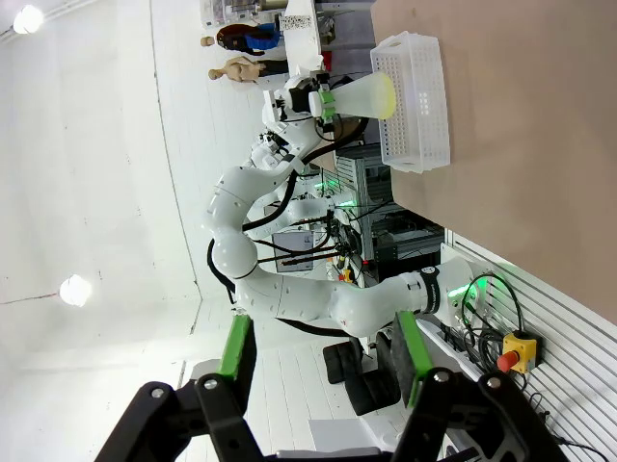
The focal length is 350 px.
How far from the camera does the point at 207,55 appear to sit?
4.093 metres

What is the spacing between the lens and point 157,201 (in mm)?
4391

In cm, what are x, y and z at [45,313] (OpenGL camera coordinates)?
(-417.7, -121.7, -428.4)

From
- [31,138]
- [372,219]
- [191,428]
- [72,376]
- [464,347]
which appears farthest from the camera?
[31,138]

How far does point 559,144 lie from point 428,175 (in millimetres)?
409

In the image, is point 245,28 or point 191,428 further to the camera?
point 245,28

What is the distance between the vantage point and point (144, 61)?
390.0 centimetres

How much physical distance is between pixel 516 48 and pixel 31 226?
5.644 metres

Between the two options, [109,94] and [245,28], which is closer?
[245,28]

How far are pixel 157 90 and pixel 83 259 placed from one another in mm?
2587

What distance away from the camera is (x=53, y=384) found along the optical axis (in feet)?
9.509

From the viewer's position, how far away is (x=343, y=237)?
218.7 cm

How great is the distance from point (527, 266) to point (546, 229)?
78mm

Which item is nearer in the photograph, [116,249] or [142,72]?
[142,72]

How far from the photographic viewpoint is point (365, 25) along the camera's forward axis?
3023 mm

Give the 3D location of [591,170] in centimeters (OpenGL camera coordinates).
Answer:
(34.9, 8.1, -32.9)

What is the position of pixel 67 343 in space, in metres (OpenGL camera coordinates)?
(-3.225, -1.421, -3.693)

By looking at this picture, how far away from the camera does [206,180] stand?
449.8 cm

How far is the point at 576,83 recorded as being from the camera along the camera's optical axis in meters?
0.316

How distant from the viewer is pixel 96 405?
2.729m

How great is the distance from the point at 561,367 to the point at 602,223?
0.401 metres

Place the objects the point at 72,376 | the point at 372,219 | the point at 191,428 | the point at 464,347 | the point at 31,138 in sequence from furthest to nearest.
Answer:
the point at 31,138 → the point at 72,376 → the point at 372,219 → the point at 464,347 → the point at 191,428

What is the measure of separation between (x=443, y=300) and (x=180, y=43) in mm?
4647
